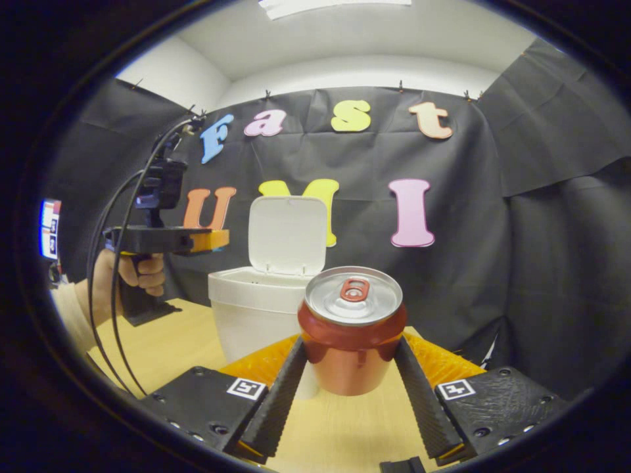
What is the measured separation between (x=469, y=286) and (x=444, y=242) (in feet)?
0.740

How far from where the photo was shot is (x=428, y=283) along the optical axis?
0.689 metres

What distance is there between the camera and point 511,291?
1.676ft

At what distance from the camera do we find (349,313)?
0.098m

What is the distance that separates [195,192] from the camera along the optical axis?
0.997 m

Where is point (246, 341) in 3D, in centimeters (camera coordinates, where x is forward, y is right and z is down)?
(29.8, -12.3, 19.3)

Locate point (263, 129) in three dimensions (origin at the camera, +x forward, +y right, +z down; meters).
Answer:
(0.977, -0.305, -0.643)

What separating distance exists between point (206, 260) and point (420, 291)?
0.955 m

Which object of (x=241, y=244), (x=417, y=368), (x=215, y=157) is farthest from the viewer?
(x=215, y=157)

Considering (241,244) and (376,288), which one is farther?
(241,244)

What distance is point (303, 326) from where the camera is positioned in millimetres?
108

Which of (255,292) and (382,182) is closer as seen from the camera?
(255,292)

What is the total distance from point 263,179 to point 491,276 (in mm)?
1080

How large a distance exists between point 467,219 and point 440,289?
0.333 metres

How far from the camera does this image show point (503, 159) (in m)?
0.555

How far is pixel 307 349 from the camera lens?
0.377 feet

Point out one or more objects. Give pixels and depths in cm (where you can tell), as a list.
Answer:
- open bin (247, 309): 29.4 cm
- light wooden table (162, 341)
- red pop can (352, 329): 9.3 cm

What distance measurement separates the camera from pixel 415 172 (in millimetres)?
743
